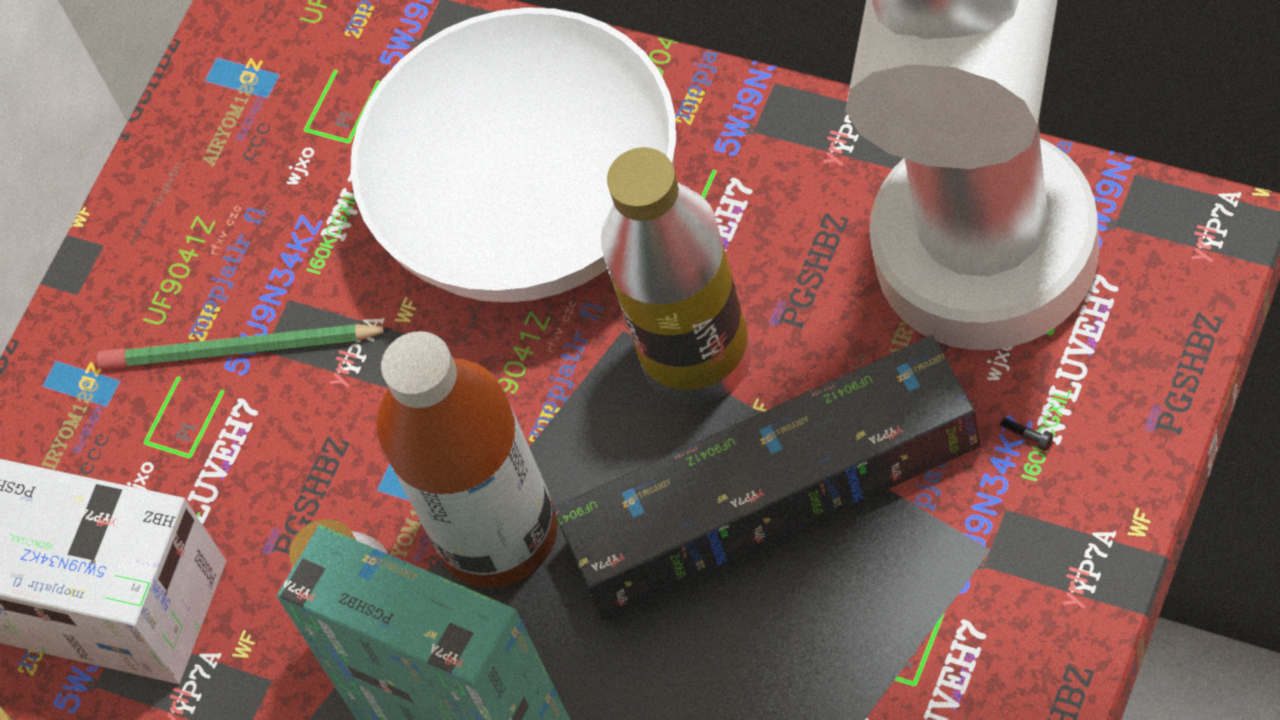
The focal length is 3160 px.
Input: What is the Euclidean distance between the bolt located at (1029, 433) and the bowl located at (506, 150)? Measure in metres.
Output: Somewhere around 0.31 metres.
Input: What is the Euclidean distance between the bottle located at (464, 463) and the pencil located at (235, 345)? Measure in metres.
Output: Somewhere around 0.22 metres.
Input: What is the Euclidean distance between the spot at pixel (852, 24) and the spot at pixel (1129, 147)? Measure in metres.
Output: Somewhere around 0.18 metres.
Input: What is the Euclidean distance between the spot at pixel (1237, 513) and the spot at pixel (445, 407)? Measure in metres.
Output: Somewhere around 0.98 metres.
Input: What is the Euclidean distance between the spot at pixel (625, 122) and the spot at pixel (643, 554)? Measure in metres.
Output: Somewhere around 0.25 metres.
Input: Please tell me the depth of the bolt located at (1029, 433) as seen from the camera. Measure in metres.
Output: The camera is 1.46 metres from the bolt located at (1029, 433).
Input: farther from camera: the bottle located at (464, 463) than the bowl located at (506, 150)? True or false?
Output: false
